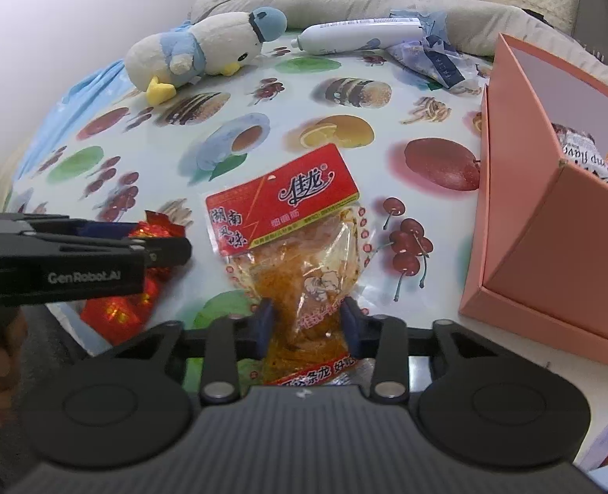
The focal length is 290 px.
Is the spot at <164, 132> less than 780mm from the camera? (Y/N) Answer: Y
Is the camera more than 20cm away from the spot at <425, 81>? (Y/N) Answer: Y
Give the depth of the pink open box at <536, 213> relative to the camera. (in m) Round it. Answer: 0.09m
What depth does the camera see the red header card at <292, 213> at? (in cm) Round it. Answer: 17cm
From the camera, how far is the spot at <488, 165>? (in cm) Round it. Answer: 20cm
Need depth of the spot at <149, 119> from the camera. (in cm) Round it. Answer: 35cm
